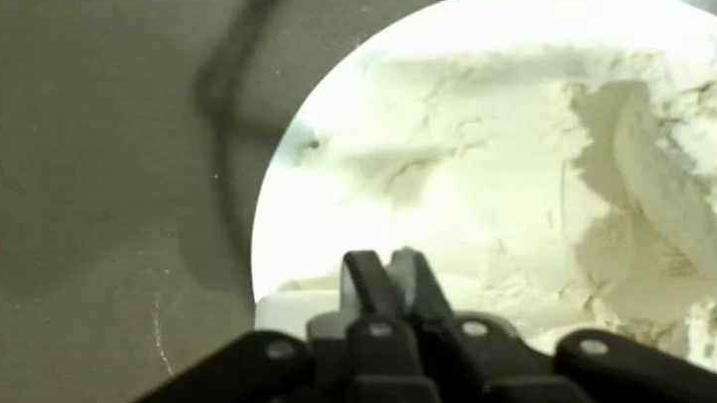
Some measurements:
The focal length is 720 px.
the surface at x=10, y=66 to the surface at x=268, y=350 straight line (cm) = 27.5
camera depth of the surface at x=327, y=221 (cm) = 21.6
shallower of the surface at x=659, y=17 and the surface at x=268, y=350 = surface at x=268, y=350
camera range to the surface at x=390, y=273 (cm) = 16.3
